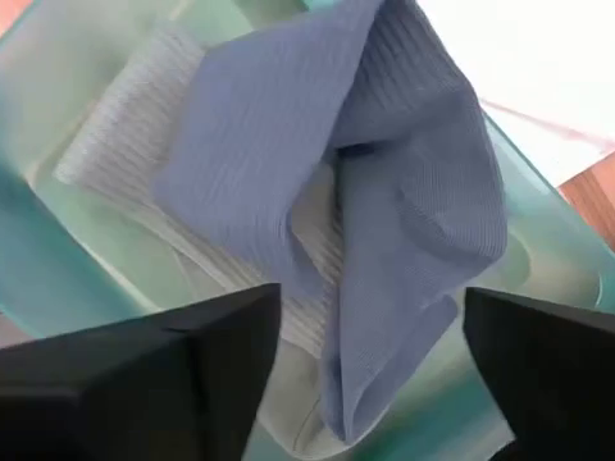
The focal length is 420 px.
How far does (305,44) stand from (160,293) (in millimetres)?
150

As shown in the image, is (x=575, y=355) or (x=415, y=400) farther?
(x=415, y=400)

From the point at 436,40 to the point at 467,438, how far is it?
0.585 feet

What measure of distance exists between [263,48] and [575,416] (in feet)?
0.51

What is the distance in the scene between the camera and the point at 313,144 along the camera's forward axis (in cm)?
15.7

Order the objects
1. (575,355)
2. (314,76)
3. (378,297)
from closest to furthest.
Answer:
(575,355)
(314,76)
(378,297)

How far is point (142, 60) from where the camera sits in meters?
0.18

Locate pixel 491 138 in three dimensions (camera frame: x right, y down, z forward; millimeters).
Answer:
(75, -37, 163)

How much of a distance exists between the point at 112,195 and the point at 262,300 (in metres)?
0.12

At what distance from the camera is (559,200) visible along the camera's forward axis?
162 millimetres

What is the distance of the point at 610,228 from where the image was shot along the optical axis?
8.98 inches

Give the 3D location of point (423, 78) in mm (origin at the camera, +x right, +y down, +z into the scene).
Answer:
(43, -56, 150)

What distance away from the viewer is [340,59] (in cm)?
14.5

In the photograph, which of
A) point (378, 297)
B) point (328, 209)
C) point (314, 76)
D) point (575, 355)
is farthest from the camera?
point (328, 209)

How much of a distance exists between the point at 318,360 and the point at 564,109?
187 millimetres

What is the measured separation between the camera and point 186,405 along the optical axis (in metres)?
0.06

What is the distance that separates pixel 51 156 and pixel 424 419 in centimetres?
24.5

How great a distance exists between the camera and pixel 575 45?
197mm

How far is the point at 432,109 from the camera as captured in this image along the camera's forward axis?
0.514 feet

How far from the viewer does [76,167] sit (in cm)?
17.4

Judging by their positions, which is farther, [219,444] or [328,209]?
[328,209]

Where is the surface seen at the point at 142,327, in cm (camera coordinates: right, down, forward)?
(-2.6, 1.5, 6.6)

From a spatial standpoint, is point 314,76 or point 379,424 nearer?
point 314,76
